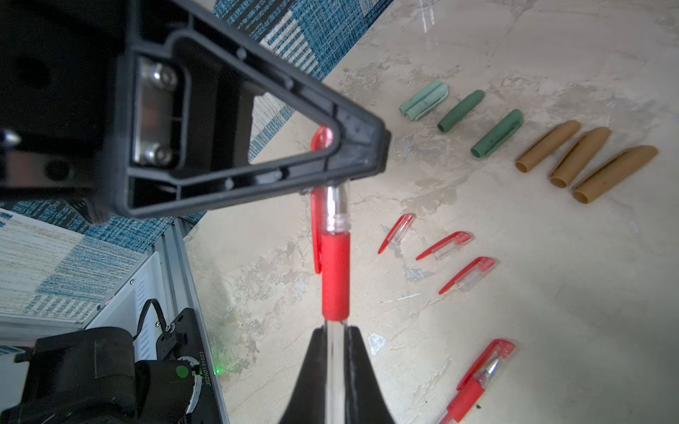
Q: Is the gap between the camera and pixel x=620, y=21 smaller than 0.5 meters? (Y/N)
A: Y
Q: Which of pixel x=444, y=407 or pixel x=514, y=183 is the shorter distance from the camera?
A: pixel x=444, y=407
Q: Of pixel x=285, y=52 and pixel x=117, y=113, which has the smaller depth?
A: pixel x=117, y=113
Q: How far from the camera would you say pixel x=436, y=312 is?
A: 0.212 meters
